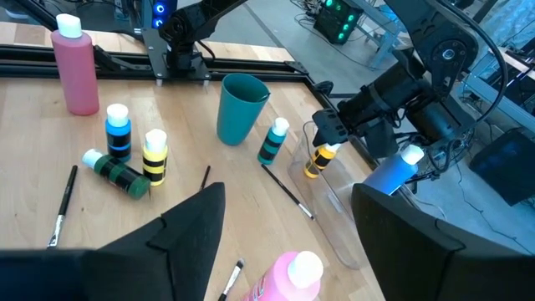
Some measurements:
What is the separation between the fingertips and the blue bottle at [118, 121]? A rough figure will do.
About 14 inches

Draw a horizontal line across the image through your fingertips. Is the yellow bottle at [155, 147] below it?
No

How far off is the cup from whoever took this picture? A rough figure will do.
About 20 inches

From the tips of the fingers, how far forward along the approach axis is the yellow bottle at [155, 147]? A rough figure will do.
About 10 inches

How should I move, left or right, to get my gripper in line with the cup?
Left

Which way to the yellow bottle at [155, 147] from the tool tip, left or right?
Left

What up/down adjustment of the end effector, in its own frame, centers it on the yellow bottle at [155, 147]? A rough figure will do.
3 inches down

